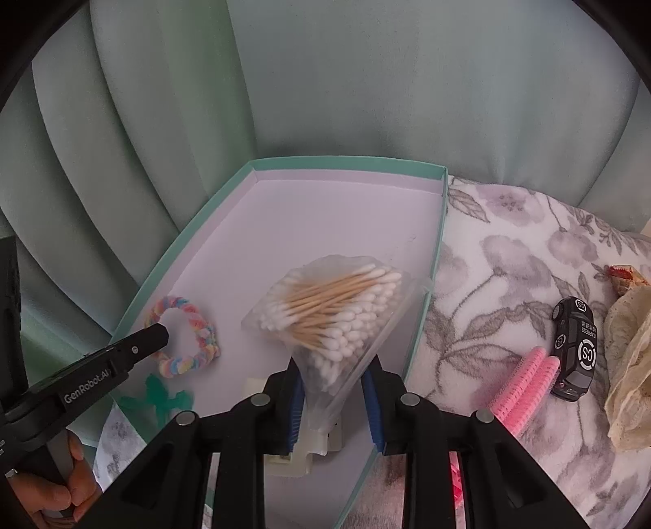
(1) What depth would a depth sensor at the camera report for the floral blanket at (509, 252)? A rough figure will do.
Solution: In camera coordinates, the floral blanket at (509, 252) has a depth of 0.16m.
(2) What depth would a depth sensor at the camera report for the point at (347, 200)? A rough figure will do.
Solution: In camera coordinates, the point at (347, 200) has a depth of 0.23m.
(3) What depth would a depth sensor at the camera report for the point at (487, 108)? A rough figure will do.
Solution: In camera coordinates, the point at (487, 108) has a depth of 0.14m.
(4) What depth would a depth sensor at the camera report for the point at (350, 413)? A rough figure will do.
Solution: In camera coordinates, the point at (350, 413) has a depth of 0.13m.
(5) What depth would a depth sensor at the camera report for the point at (485, 405)? A rough figure will do.
Solution: In camera coordinates, the point at (485, 405) has a depth of 0.11m.
(6) What depth would a depth sensor at the camera report for the point at (290, 336)? A rough figure will do.
Solution: In camera coordinates, the point at (290, 336) has a depth of 0.11m.
(7) How far off is the point at (381, 138) from whoever took this picture? A rough figure will do.
Solution: Seen from the camera, the point at (381, 138) lies at a depth of 0.22m.
(8) does the point at (336, 354) sit further than 0.06m away from the lens
Solution: yes
